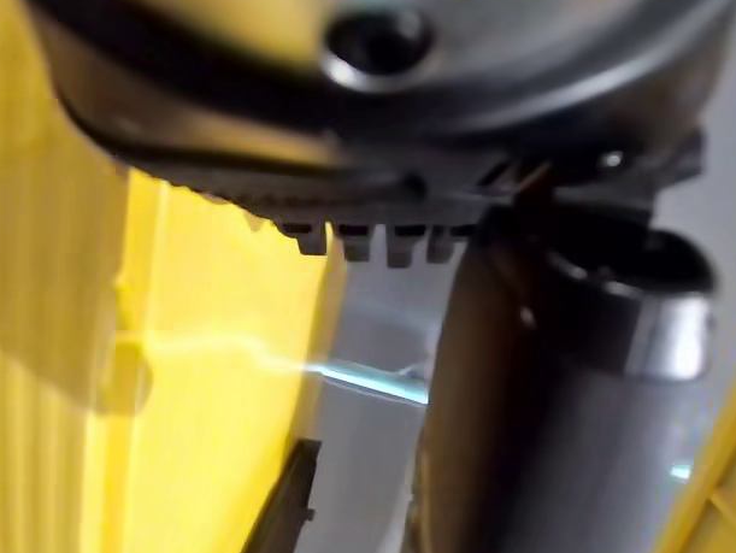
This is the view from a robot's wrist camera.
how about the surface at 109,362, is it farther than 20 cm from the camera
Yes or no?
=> No.
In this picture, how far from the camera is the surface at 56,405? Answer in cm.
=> 11.6 cm.
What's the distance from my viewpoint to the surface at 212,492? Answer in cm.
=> 22.2 cm.
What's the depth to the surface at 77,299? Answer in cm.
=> 10.7 cm.
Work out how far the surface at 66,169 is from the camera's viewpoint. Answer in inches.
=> 3.8 in.
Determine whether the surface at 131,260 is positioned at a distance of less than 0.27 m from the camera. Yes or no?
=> Yes.
